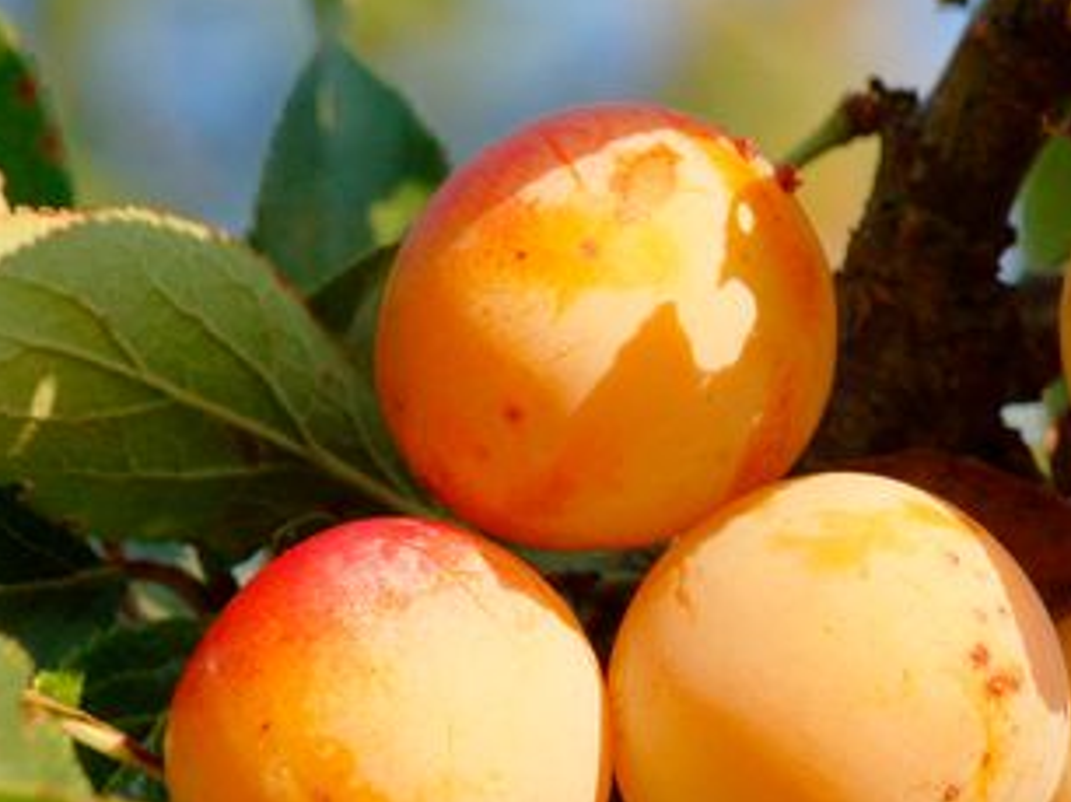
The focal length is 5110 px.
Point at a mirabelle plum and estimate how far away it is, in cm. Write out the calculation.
Position in the image: (607, 330)
Opposite edges: (400, 446), (806, 218)
Size in pixels = √((806 - 400)² + (446 - 218)²) = 466 px
True size ≈ 2.7 cm
Distance from the camera = focal length × true size / size in pixels = 5110 × 2.7 / 466 = 29.6 cm
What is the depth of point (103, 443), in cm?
31.1
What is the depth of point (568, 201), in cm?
29.7
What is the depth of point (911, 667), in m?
0.287
